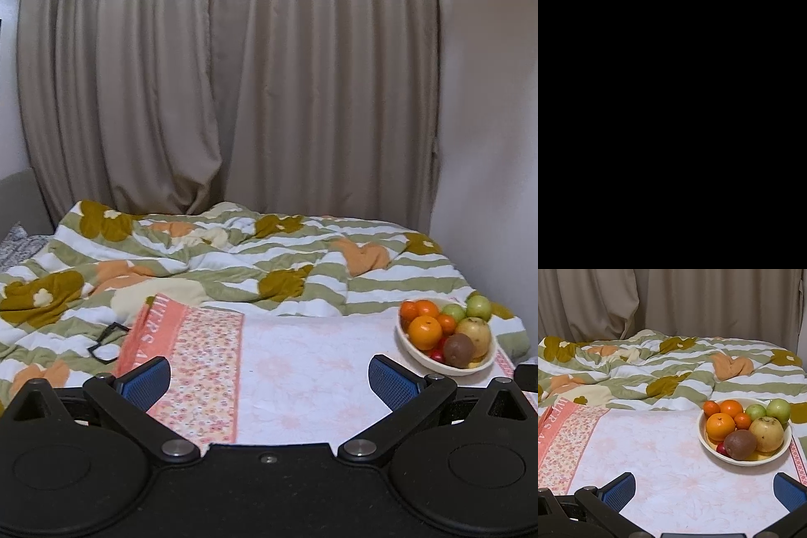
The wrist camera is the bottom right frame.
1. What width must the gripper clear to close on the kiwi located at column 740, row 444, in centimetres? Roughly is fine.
6
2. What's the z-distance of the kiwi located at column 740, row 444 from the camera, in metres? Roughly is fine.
0.37
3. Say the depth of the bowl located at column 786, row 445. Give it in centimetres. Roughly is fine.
40
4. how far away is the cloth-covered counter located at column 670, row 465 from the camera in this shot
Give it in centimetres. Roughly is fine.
41
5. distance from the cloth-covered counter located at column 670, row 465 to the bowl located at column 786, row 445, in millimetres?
229
